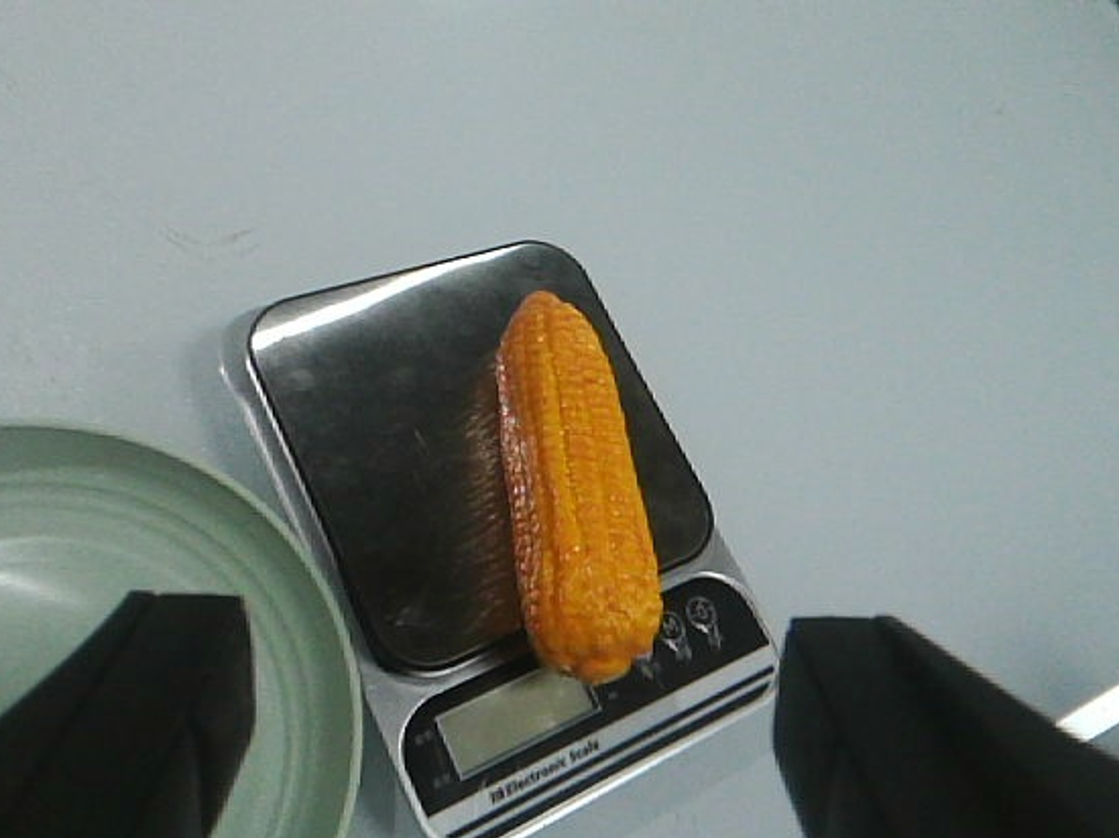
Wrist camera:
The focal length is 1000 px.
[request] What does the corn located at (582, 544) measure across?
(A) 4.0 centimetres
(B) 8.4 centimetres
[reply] A
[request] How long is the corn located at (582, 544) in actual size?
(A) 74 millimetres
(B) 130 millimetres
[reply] B
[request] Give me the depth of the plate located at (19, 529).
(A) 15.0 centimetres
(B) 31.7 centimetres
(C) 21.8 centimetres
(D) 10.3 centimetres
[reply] B
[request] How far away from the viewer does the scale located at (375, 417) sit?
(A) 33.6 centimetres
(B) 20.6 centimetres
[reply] A
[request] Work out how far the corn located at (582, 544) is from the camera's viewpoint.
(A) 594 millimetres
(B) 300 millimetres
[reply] B
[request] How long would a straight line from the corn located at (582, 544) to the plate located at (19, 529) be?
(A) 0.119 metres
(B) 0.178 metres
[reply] B
